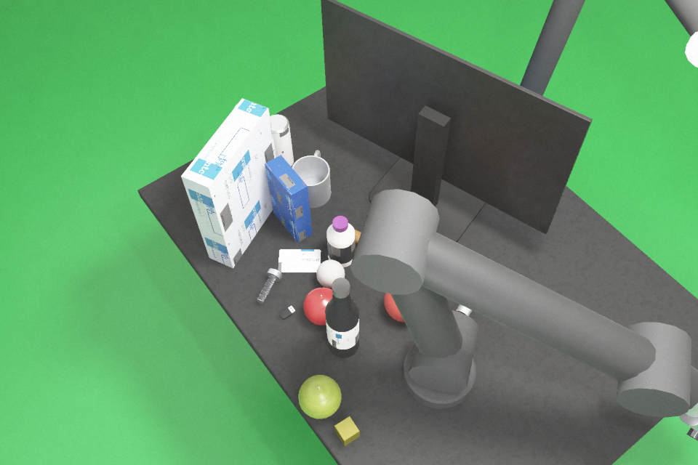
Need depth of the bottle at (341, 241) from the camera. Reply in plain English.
1.39 m.
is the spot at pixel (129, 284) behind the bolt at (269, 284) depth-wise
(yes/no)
Yes
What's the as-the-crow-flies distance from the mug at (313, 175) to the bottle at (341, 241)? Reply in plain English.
~0.24 m
